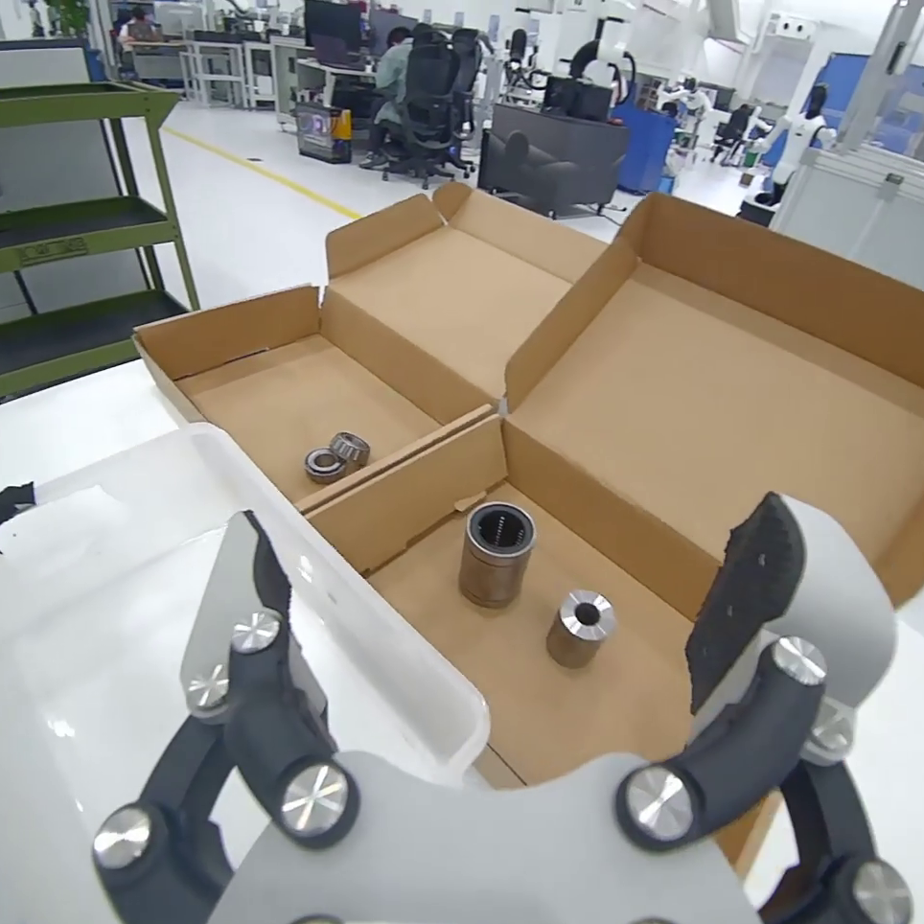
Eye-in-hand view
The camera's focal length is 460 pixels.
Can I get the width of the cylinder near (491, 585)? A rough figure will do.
Around 46 millimeters.
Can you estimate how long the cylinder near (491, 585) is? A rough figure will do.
Around 82 millimeters.
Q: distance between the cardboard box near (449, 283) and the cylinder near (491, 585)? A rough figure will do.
Around 398 millimeters.
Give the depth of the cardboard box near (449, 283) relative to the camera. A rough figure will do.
Around 564 millimeters.
